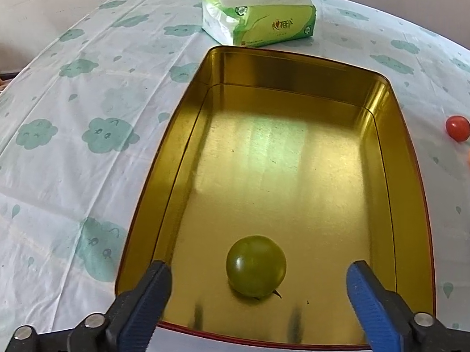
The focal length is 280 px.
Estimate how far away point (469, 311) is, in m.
0.166
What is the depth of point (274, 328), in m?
0.159
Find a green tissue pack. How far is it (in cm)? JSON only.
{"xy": [262, 23], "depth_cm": 29.1}
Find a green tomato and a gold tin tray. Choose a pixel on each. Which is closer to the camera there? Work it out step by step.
Green tomato: pixel (254, 259), depth ≈ 15.0 cm
Gold tin tray: pixel (291, 148), depth ≈ 23.5 cm
Compare the depths: 15.0 < 23.5
Closer to the camera: green tomato
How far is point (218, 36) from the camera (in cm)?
31.4
